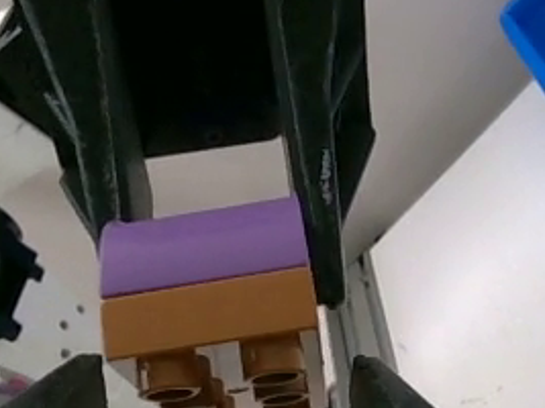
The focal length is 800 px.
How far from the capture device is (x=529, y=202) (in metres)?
0.667

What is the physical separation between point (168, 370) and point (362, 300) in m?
0.708

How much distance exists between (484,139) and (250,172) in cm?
23.9

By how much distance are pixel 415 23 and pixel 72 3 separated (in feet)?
2.125

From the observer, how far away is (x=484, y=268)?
26.51 inches

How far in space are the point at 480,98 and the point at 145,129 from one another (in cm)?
65.3

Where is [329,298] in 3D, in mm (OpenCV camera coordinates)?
(11, 18, 151)

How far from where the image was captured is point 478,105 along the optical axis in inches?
32.09

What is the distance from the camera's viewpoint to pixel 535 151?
2.277 ft

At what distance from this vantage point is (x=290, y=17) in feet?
0.523

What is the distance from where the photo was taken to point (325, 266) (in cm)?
15.0

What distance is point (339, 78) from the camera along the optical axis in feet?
0.549

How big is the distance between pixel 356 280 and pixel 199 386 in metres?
0.740

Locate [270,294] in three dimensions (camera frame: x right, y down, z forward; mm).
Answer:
(0, 13, 115)

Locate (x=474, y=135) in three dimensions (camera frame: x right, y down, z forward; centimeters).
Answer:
(20.7, -6.9, 83.3)

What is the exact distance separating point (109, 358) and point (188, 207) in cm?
75.9

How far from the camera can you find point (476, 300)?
2.165ft

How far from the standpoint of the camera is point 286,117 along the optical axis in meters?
0.159
